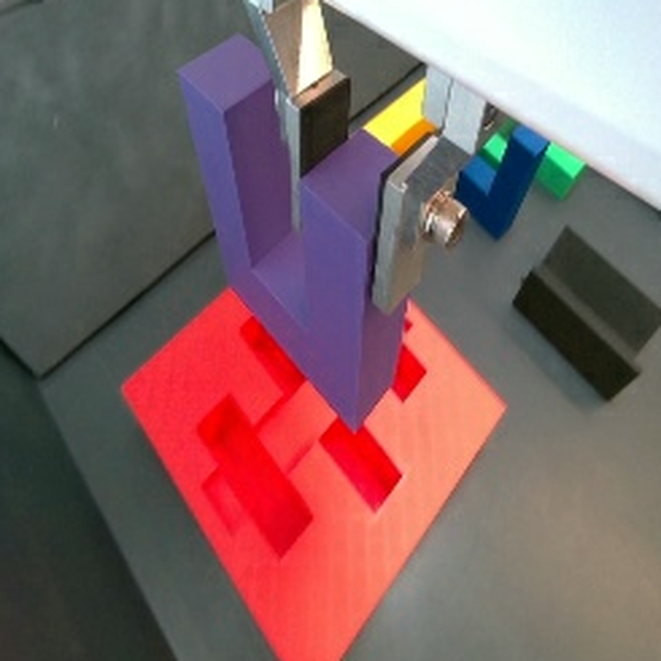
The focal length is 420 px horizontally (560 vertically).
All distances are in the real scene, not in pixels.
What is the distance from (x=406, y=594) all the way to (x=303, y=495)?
0.111 m

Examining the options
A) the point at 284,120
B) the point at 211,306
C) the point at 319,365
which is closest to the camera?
the point at 284,120

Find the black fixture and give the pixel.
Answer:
(589, 317)

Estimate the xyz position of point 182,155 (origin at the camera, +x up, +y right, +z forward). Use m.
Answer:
(0.140, -0.158, 0.446)

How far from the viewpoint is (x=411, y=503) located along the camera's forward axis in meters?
0.324

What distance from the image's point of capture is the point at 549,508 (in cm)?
38.2

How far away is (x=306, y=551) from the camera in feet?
1.005

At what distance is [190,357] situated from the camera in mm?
360

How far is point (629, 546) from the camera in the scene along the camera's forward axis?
37.4cm

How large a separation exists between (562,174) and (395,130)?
0.208 meters

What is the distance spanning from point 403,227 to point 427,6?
49 millimetres

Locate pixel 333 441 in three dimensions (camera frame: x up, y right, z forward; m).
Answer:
(-0.074, 0.002, 0.379)

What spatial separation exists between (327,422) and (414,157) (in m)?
0.256

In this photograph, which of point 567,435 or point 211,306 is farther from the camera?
point 567,435

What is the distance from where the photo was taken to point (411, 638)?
13.21 inches

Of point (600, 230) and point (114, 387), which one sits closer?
point (114, 387)

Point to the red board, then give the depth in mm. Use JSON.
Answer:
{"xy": [287, 511], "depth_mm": 360}

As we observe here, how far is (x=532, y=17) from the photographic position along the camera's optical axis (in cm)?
6.5

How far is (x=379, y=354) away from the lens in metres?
0.182

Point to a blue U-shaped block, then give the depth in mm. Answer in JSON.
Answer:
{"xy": [516, 171], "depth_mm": 439}
